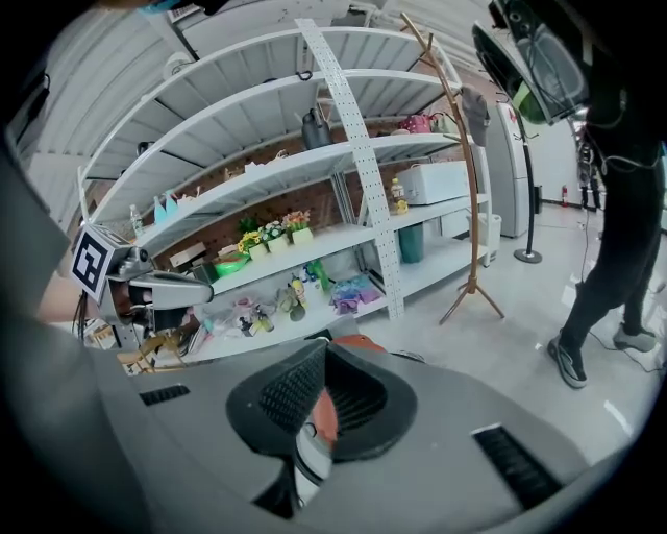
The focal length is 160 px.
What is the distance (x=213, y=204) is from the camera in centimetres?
79.0

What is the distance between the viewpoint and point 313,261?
1.218 m

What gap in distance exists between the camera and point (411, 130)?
2.494 feet

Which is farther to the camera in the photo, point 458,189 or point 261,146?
point 261,146

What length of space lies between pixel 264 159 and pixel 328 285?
1.174m

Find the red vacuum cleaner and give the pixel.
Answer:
[325, 415]

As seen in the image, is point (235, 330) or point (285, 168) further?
point (235, 330)

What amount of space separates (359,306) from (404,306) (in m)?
0.383

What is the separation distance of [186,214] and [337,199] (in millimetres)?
1039

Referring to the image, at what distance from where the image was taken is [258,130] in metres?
0.817

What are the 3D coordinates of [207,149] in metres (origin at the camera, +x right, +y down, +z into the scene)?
(-0.816, -0.785, 0.756)

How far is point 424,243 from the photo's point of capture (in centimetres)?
140.9

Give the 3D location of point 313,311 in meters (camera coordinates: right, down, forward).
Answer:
(-0.106, 0.294, 1.007)

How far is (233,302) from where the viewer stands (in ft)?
3.904

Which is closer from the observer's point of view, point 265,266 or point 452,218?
point 265,266

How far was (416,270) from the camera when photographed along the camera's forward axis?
3.485ft

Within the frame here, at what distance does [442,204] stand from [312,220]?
0.994 m

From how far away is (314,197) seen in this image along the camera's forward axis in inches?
50.18
